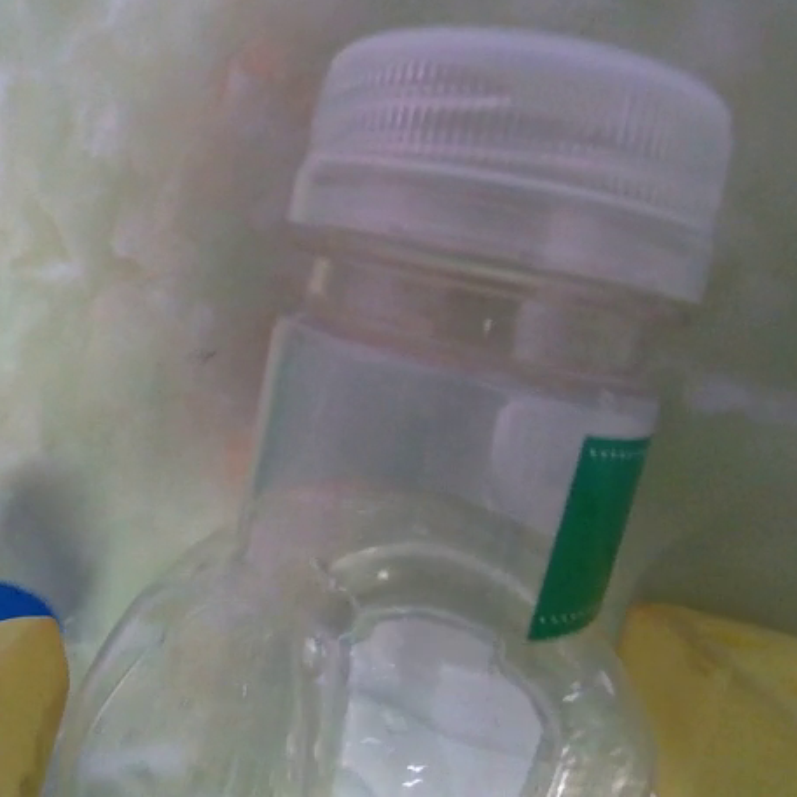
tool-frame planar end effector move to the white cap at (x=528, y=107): 0.9 inches to the right, 2.6 inches up
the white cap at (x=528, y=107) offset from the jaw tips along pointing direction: 1.0 inches
